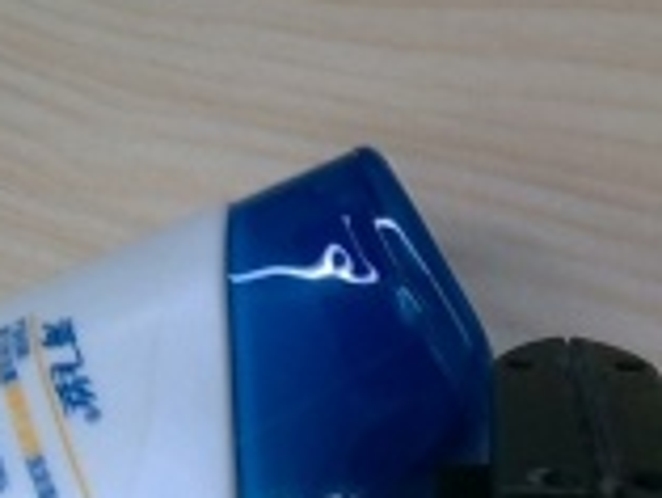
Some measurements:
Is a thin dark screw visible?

nope

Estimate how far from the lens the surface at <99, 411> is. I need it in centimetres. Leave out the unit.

10.5

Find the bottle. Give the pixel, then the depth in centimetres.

<10, 491>, 10.1 centimetres

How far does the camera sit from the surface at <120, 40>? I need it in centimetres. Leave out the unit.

19.0

